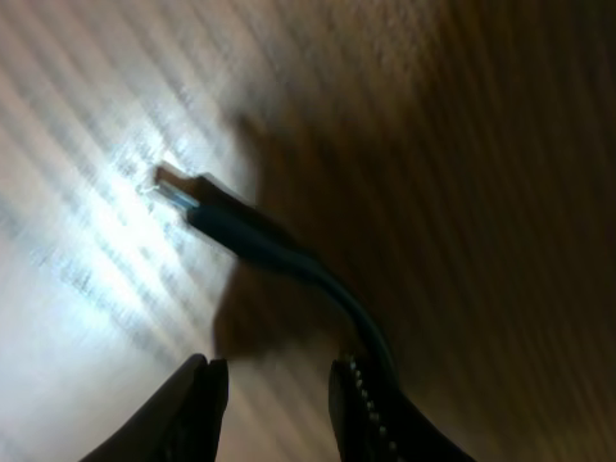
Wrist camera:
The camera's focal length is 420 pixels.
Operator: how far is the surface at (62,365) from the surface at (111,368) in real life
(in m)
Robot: 0.013 m
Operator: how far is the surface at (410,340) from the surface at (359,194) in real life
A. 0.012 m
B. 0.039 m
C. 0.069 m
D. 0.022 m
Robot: B
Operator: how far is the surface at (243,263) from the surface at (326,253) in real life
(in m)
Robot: 0.018 m
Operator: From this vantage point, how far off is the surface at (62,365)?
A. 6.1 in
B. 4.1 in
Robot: B
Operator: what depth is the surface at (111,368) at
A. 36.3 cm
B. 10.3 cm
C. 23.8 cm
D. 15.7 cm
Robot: B
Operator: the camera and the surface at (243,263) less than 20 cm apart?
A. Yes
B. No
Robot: A
